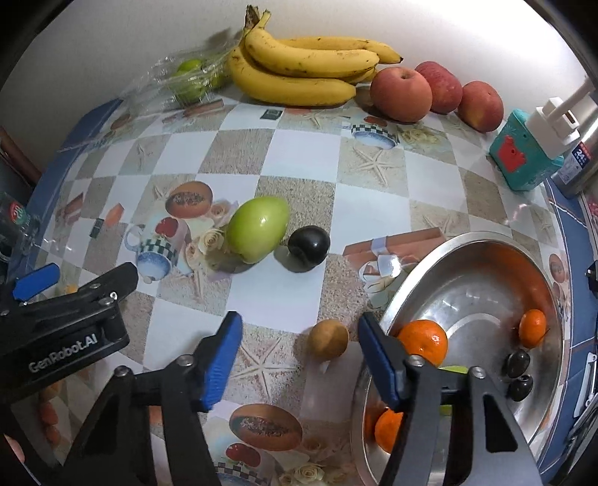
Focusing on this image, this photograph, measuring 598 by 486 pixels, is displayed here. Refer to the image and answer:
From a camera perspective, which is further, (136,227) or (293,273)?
(136,227)

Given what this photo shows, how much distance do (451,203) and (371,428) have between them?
202 mm

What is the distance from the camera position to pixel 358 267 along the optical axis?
0.166 meters

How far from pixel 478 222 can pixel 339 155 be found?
6.05 inches

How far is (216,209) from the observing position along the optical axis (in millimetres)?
188

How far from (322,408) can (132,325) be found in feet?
0.566

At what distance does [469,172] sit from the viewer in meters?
0.192

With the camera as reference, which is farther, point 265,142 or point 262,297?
point 265,142

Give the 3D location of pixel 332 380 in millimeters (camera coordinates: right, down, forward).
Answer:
(24, 85, 142)

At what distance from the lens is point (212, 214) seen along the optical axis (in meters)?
0.187

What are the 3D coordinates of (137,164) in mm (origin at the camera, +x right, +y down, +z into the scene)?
(-198, -115, 215)

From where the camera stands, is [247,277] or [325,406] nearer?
[325,406]

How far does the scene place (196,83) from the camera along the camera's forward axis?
21.5 cm

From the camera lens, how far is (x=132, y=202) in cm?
19.9

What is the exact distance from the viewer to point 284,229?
156mm

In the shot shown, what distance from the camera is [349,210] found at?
18.0 cm

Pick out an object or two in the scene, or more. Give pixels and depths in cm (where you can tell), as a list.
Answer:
- small brown fruit (328, 338): 13.1 cm
- dark plum (309, 245): 15.1 cm
- teal box (523, 153)
- green fruit (258, 228): 14.3 cm
- steel bowl (486, 246): 13.7 cm

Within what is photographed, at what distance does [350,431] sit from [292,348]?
7.0 centimetres
